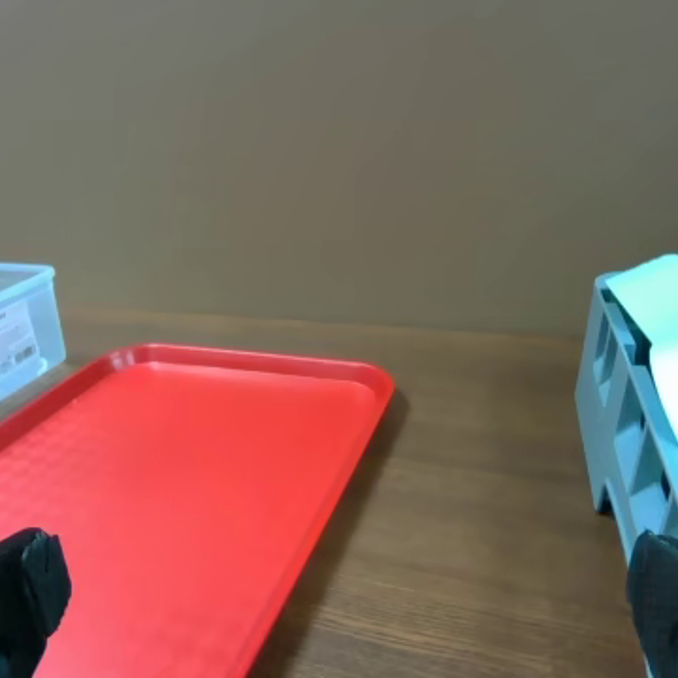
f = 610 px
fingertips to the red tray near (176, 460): 38.7 cm.
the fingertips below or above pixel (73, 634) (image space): Above.
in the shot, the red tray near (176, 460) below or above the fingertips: Above.
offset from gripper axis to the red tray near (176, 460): 13.0 cm to the left / 20.1 cm down.
